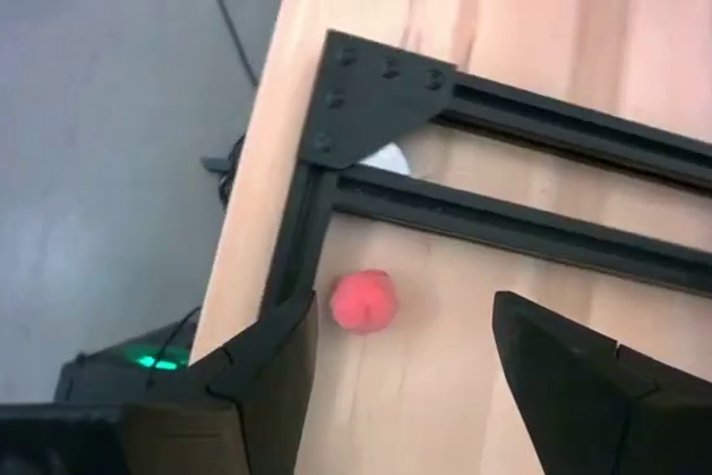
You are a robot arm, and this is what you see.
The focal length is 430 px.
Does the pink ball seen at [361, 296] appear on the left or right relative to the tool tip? For the pink ball seen at [361, 296], it's left.
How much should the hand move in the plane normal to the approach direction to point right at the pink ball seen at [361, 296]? Move 1.6 cm to the left and 3.2 cm down.
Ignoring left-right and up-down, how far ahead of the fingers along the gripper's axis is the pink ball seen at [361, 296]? 6.8 cm ahead.
